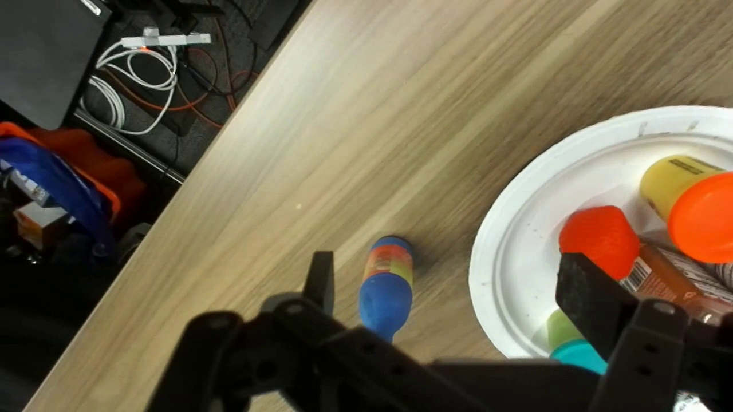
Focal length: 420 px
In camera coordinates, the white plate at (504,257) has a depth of 29.6 centimetres.
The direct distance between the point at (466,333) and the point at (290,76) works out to 23.4 centimetres.
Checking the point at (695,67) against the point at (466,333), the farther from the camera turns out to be the point at (466,333).
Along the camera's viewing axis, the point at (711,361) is 11.1 centimetres out.
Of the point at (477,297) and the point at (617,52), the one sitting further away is the point at (477,297).
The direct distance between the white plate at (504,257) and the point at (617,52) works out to 14.3 centimetres.
